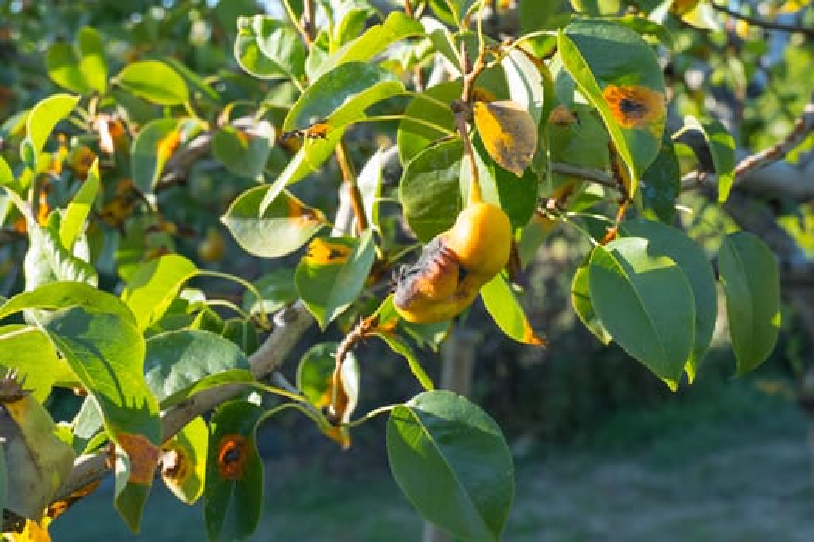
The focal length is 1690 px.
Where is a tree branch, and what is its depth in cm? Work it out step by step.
Pixel: (206, 398)
Edges: (55, 500), (312, 318)
Span in the image = √((312 − 55)² + (500 − 318)²) = 315 px
Real span ≈ 14.3 cm
Distance from the camera = focal length × real span ÷ span in the image = 1690 × 14.3 ÷ 315 = 76.7 cm
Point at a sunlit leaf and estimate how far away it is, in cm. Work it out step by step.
Pixel: (113, 394)
Edges: (86, 308), (137, 530)
Span in the image = √((137 − 86)² + (530 − 308)²) = 228 px
Real span ≈ 8.4 cm
Distance from the camera = focal length × real span ÷ span in the image = 1690 × 8.4 ÷ 228 = 62.3 cm
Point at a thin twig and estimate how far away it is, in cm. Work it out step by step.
Pixel: (351, 185)
Edges: (340, 141), (363, 231)
Span in the image = √((363 − 340)² + (231 − 141)²) = 93 px
Real span ≈ 4.6 cm
Distance from the camera = focal length × real span ÷ span in the image = 1690 × 4.6 ÷ 93 = 83.6 cm
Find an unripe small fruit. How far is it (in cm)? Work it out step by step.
Pixel: (455, 265)
Edges: (403, 318), (504, 212)
Span in the image = √((504 − 403)² + (318 − 212)²) = 146 px
Real span ≈ 5.5 cm
Distance from the camera = focal length × real span ÷ span in the image = 1690 × 5.5 ÷ 146 = 63.7 cm
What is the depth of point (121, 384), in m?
0.622
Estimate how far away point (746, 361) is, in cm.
75.4
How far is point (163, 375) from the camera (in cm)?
68.0
